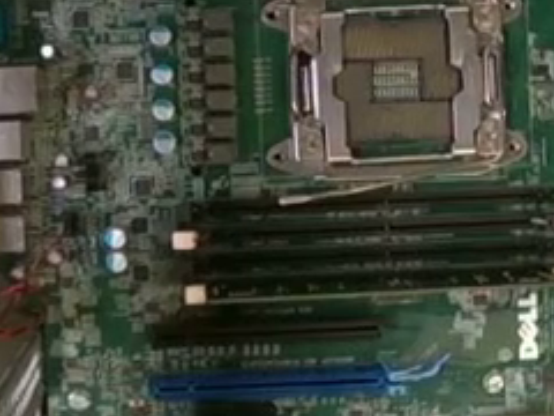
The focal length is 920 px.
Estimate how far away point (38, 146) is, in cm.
35.3
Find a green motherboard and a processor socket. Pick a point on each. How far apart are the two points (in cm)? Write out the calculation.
Green motherboard: pixel (541, 287), depth ≈ 35.8 cm
Processor socket: pixel (395, 63), depth ≈ 35.3 cm
Gap in the image plane ≈ 10.6 cm
Depth gap = 35.8 - 35.3 = 0.5 cm
Distance = √(gap in the image plane² + depth gap²) = √(10.6² + 0.5²) = 10.6 cm
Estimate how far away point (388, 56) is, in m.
0.353
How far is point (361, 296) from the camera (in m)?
0.357
